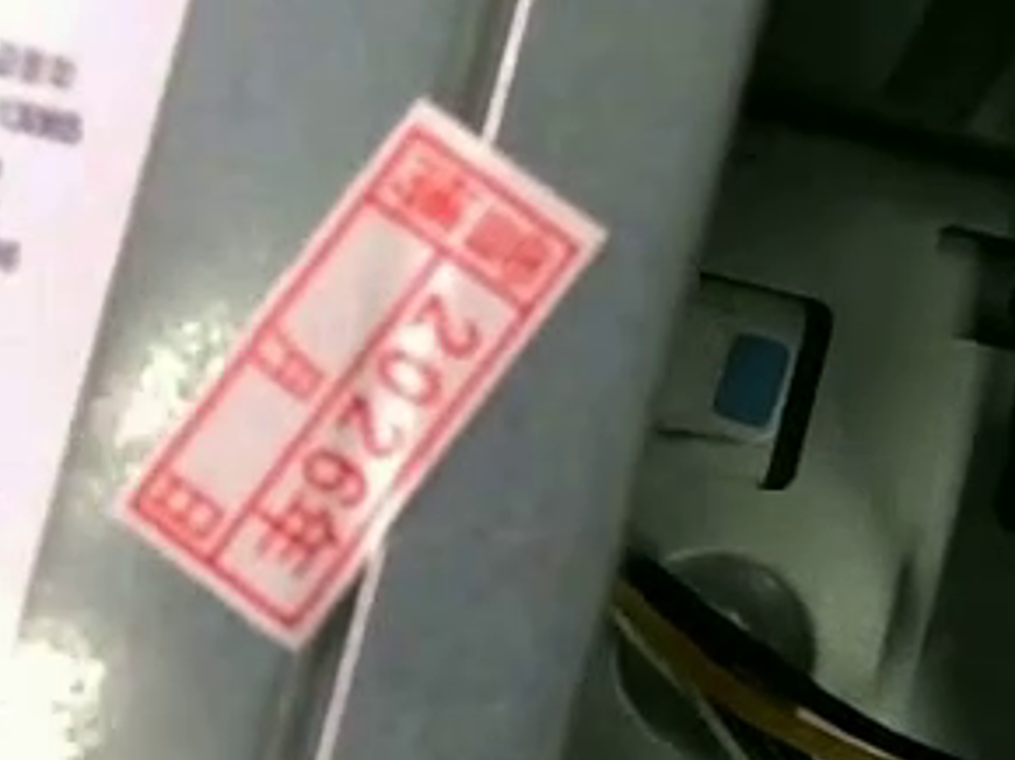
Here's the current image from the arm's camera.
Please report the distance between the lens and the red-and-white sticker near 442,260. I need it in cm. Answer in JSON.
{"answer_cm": 4.0}
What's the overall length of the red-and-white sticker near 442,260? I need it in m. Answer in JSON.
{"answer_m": 0.015}
